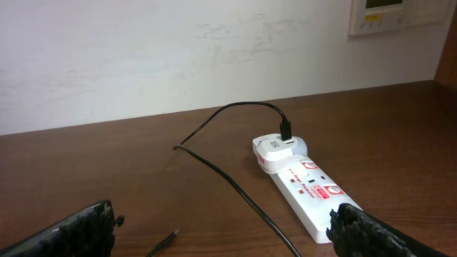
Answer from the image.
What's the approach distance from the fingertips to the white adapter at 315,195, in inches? 6.0
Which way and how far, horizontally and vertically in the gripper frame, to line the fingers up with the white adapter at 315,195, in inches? right by 4.3 and down by 4.8
